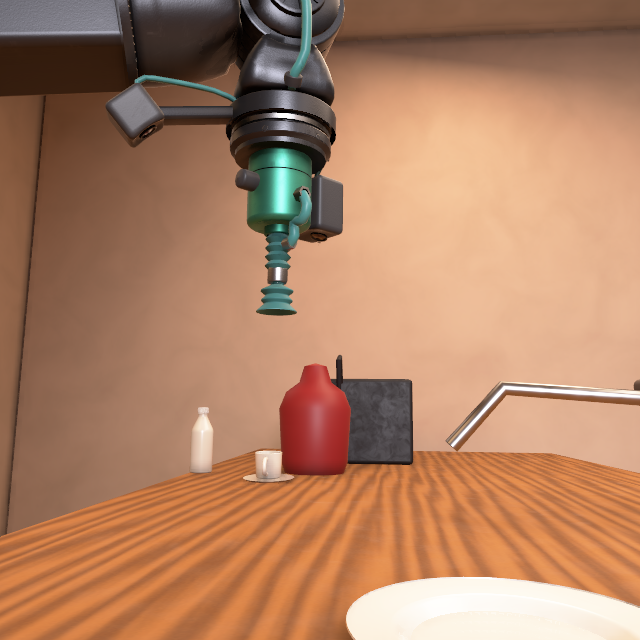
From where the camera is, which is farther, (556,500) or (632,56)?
(632,56)

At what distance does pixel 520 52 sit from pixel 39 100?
2.79m

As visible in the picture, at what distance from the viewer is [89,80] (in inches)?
14.08

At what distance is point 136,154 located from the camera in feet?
11.13

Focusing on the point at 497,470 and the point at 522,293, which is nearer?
the point at 497,470

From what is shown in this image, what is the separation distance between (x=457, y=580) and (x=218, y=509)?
0.61 metres

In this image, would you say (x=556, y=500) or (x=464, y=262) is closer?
(x=556, y=500)

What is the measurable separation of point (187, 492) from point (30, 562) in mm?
619

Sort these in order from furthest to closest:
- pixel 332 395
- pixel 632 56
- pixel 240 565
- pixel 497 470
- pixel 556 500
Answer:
pixel 632 56, pixel 497 470, pixel 332 395, pixel 556 500, pixel 240 565

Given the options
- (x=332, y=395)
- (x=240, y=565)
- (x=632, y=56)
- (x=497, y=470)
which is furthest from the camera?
(x=632, y=56)

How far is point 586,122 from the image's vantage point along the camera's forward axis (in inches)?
126.09

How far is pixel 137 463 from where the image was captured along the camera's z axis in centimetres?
311.6

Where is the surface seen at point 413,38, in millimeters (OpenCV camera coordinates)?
(535, -1612, 3363)

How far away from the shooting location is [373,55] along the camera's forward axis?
11.046 feet

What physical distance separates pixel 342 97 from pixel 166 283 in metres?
1.45

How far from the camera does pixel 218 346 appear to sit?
3.18 m

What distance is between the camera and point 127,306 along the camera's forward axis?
10.680 ft

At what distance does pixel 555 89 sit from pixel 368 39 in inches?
42.75

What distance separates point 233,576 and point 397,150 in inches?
115.62

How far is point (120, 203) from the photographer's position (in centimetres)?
335.4

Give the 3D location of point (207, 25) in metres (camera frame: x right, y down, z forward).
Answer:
(-0.065, -0.171, 0.341)

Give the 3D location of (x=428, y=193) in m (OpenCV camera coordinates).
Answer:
(0.594, -0.692, 3.214)

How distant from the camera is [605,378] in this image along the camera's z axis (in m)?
2.99
